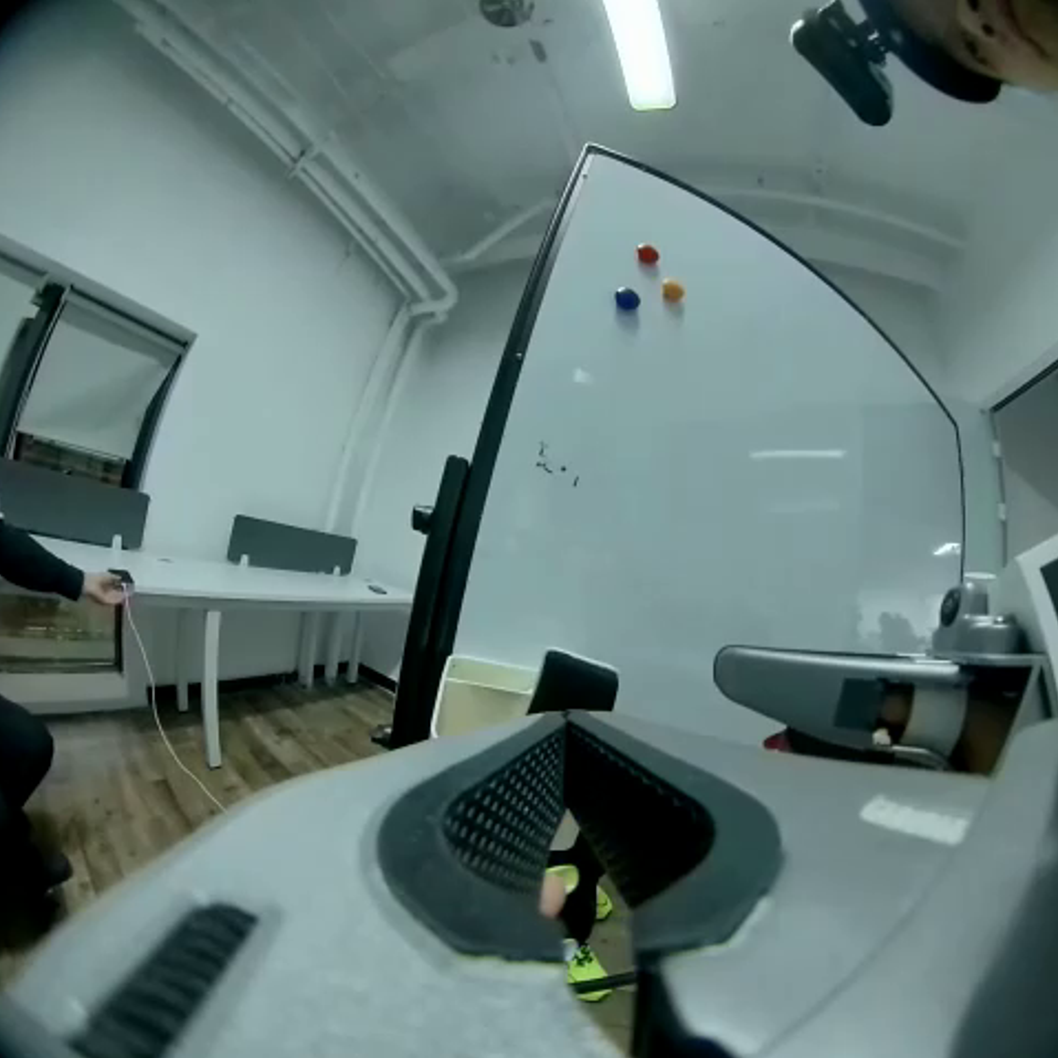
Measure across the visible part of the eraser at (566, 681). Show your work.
Physical span ≈ 5.4 cm
Endpoints: (537, 681), (617, 681)
Span in the image = 617 − 537 = 80 px
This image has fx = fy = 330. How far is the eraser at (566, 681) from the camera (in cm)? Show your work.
Depth = focal length × physical span / span in the image = 330 × 5.4 / 80 = 22.3 cm
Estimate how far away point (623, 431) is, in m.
0.311
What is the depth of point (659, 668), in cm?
31.7
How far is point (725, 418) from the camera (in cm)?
33.6
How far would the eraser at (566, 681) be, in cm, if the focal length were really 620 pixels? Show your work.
Depth = focal length × physical span / span in the image = 620 × 5.4 / 80 = 41.9 cm
